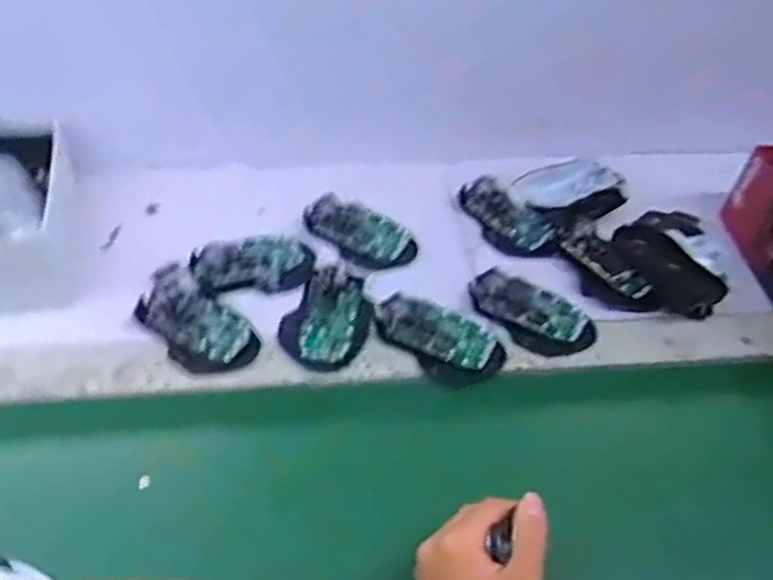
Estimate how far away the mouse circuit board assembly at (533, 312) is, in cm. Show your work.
Edge pixels: (469, 283), (591, 345)
Real size: about 12.3 cm
Size in the image = sqrt((591 - 469)^2 + (345 - 283)^2) = 137 px
Focal length: about 780 px
Distance from the camera = focal length * real size / size in the image = 780 * 12.3 / 137 = 70.0 cm
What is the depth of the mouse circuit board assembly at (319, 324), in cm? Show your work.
Edge pixels: (360, 277), (301, 365)
Real size: about 9.3 cm
Size in the image = sqrt((360 - 301)^2 + (365 - 277)^2) = 106 px
Distance from the camera = focal length * real size / size in the image = 780 * 9.3 / 106 = 68.4 cm
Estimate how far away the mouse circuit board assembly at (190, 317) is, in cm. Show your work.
Edge pixels: (152, 275), (250, 363)
Real size: about 11.4 cm
Size in the image = sqrt((250 - 152)^2 + (363 - 275)^2) = 132 px
Distance from the camera = focal length * real size / size in the image = 780 * 11.4 / 132 = 67.4 cm
